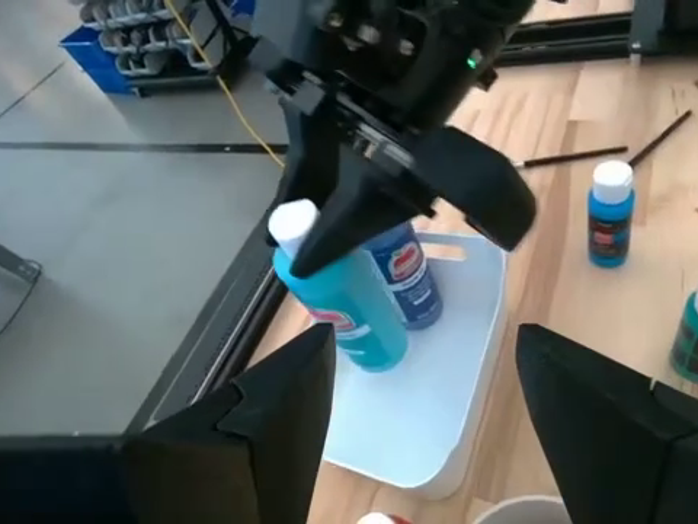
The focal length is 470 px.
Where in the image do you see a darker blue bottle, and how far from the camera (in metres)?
[404, 277], 0.373 metres

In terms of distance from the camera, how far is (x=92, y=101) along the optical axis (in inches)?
141.83

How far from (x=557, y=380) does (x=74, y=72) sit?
4904mm

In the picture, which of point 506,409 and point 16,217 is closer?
point 506,409

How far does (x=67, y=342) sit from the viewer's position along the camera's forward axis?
2.036 m

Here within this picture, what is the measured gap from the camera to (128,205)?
2528 mm

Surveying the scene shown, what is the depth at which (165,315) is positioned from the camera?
1.917 metres

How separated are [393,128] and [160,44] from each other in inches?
120.90

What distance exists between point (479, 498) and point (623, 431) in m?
0.309

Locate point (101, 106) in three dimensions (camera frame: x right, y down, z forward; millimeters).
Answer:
(-1755, -1104, 3491)

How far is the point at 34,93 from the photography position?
4149 mm

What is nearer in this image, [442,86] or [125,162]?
[442,86]

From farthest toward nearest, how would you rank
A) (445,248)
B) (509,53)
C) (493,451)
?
(509,53)
(445,248)
(493,451)

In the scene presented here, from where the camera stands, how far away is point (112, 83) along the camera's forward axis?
3.433m

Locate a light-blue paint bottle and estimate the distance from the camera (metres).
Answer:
(339, 299), 0.277 metres

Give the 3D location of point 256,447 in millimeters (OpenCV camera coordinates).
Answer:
(-12, 24, 62)

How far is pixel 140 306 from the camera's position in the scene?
200.7 cm

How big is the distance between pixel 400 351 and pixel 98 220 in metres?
2.602

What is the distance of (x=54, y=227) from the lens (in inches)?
105.58
